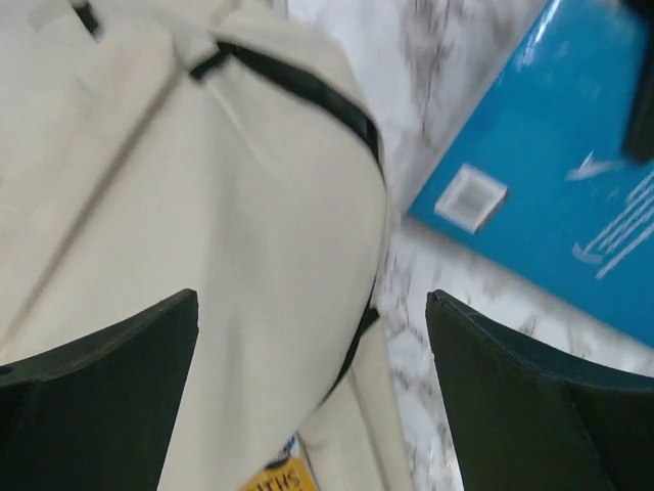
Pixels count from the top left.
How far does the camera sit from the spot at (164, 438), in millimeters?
approximately 118 mm
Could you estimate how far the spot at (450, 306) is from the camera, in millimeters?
approximately 125 mm
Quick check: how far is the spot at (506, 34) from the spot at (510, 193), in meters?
approximately 0.145 m
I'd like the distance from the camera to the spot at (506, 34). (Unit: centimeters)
approximately 30.6 cm
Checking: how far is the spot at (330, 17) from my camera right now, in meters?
approximately 0.307 m
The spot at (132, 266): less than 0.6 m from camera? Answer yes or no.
yes
